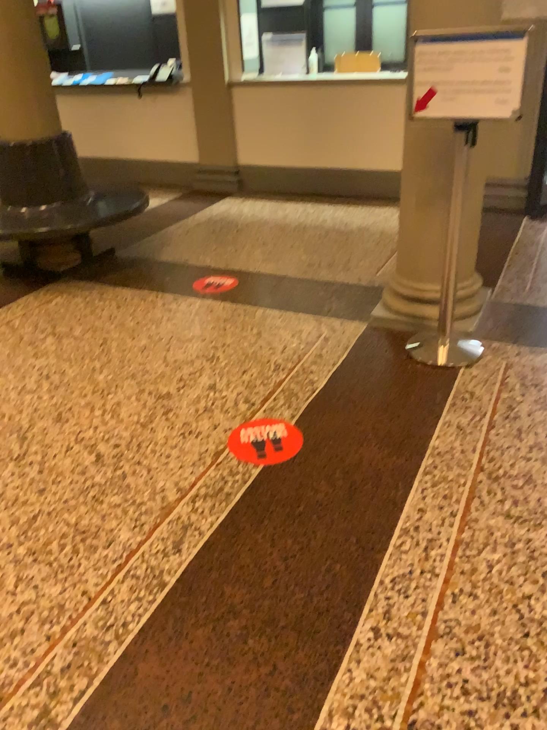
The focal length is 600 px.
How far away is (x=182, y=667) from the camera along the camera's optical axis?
1.55 meters

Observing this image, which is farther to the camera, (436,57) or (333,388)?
(333,388)

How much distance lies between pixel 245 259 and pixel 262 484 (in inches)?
97.0

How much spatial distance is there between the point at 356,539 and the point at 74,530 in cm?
93

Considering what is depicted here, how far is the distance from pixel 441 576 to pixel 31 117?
3610mm

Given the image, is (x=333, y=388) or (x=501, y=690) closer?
(x=501, y=690)

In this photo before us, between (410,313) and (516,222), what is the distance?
2.11 m

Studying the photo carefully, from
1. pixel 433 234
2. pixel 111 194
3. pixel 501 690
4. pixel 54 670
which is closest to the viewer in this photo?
pixel 501 690

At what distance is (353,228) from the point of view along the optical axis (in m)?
4.84

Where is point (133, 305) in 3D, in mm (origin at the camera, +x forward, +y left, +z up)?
(3697, 847, 318)

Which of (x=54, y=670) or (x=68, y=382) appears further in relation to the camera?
(x=68, y=382)

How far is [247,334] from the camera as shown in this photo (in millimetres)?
3248

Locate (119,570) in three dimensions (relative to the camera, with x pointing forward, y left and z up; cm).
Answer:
(185, 47, -65)

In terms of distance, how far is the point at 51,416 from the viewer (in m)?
2.63

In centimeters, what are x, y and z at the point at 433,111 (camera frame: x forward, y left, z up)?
(240, -64, 98)

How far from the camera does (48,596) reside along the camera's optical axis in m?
1.78

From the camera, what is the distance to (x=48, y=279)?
4148 mm

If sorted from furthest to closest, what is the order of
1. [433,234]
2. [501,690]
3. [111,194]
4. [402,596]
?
[111,194], [433,234], [402,596], [501,690]

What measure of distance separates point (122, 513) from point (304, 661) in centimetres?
83

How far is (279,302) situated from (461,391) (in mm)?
1330

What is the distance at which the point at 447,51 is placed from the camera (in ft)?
7.63

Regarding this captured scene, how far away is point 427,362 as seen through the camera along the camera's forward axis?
2.86m

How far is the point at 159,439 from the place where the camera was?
96.5 inches
